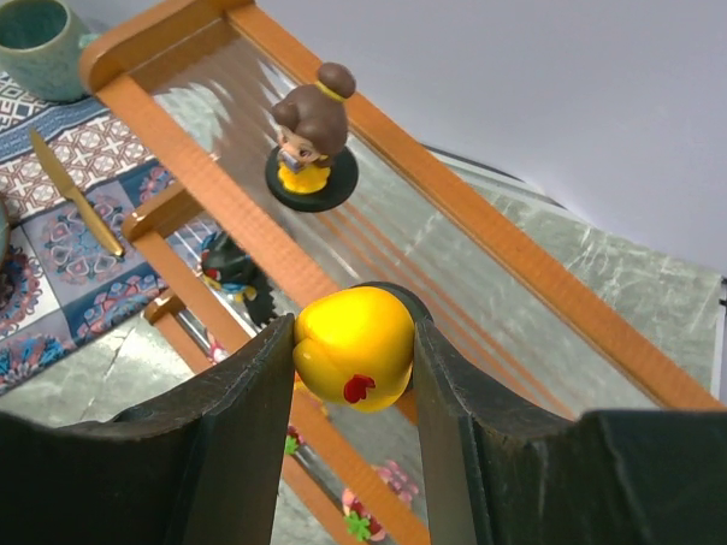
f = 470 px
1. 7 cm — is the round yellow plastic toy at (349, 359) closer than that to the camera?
no
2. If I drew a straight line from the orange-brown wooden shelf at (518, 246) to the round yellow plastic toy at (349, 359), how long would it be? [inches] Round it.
Roughly 5 in.
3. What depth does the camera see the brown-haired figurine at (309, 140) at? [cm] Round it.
Roughly 19 cm.
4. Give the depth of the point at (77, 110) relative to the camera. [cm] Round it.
Around 59 cm.
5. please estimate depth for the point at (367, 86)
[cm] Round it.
Around 56 cm.
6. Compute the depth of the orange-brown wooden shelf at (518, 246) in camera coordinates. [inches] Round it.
Somewhere near 9 in.
